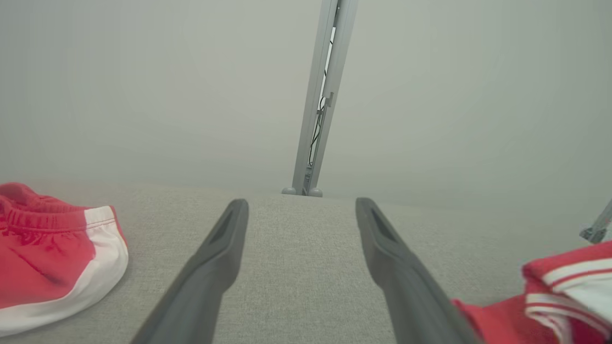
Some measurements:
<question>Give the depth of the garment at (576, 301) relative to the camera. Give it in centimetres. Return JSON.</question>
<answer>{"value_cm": 19.5}</answer>
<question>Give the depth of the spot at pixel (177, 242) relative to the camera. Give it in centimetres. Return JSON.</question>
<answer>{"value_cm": 28.1}</answer>
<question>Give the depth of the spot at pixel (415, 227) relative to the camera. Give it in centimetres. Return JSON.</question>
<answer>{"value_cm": 40.7}</answer>
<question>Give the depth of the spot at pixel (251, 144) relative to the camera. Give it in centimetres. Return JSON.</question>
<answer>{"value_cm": 66.9}</answer>
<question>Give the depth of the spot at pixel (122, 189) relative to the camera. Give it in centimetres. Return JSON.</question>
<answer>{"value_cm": 37.3}</answer>
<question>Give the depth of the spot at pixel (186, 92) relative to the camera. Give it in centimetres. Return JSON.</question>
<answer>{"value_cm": 60.5}</answer>
